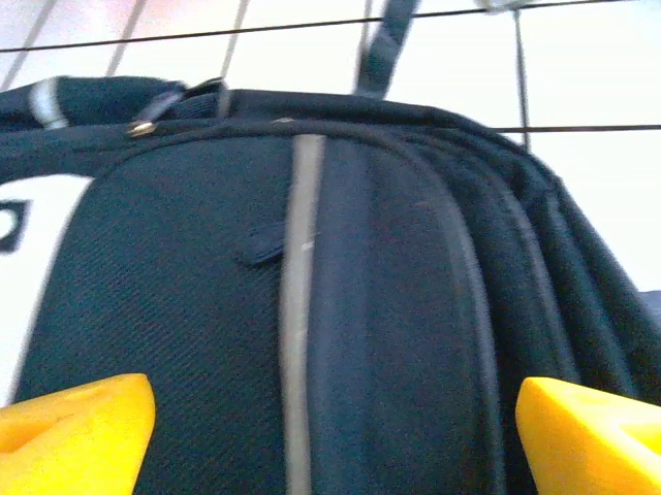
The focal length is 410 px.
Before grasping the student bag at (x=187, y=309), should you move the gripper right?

no

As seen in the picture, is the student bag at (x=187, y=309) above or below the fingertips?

above

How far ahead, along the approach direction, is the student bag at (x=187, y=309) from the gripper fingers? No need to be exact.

0.05 meters

